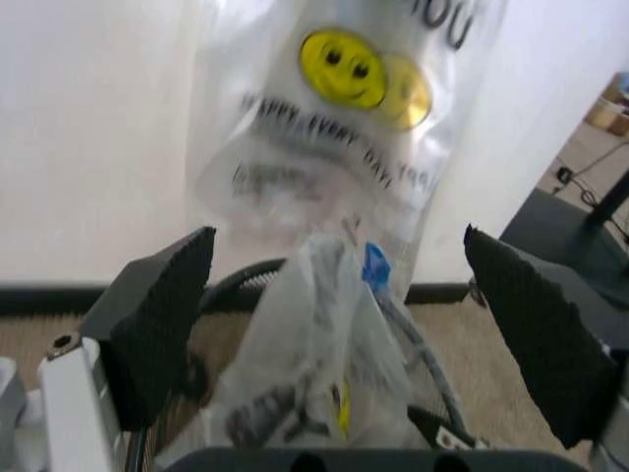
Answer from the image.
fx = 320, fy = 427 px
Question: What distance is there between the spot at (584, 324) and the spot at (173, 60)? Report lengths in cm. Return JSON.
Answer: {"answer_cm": 38.1}

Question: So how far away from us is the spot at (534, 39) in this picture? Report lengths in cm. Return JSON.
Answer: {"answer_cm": 46.7}

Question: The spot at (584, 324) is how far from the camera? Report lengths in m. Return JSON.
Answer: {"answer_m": 0.075}

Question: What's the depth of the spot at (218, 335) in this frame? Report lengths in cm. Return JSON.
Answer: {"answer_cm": 55.2}

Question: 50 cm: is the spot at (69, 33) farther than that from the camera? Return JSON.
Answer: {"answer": false}

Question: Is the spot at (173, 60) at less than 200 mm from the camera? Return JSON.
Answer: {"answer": false}

